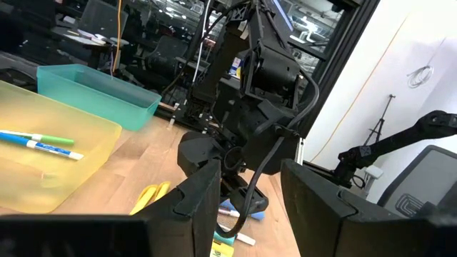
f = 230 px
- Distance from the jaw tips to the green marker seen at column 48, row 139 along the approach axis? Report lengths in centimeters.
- 25.9 centimetres
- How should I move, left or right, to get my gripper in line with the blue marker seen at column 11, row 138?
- left
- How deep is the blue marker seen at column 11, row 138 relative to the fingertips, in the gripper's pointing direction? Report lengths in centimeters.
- 22.6 centimetres
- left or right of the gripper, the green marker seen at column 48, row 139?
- left
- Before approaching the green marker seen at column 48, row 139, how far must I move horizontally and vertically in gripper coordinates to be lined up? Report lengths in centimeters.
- left by 31.8 centimetres and down by 9.0 centimetres
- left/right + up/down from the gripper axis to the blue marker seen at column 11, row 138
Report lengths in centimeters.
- left by 34.5 centimetres and down by 7.6 centimetres
